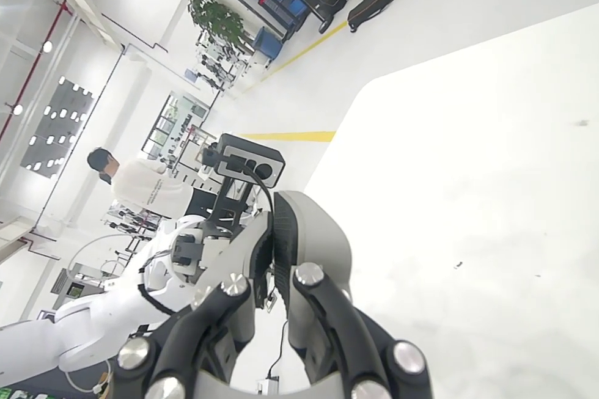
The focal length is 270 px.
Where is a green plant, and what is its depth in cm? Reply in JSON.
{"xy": [211, 15], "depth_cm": 492.7}
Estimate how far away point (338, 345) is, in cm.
6.6
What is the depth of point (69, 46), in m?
5.835
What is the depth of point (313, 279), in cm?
8.3
